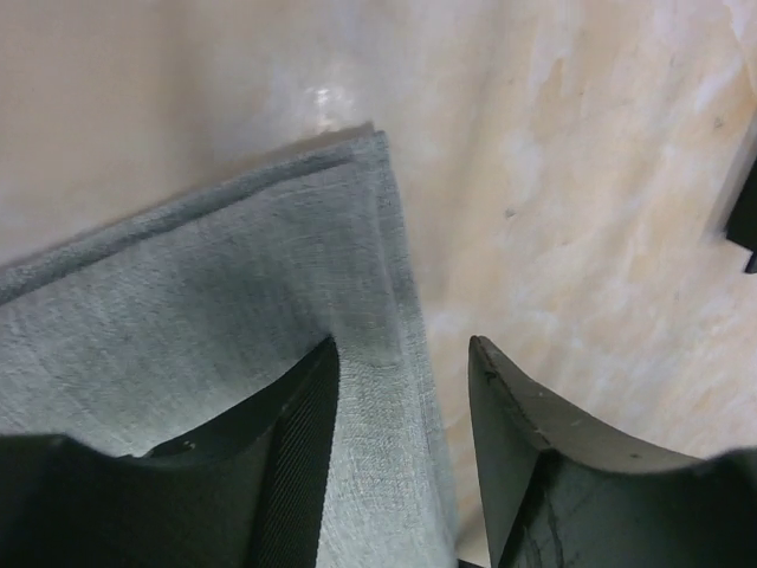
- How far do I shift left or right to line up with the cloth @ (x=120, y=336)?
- Left: 65 mm
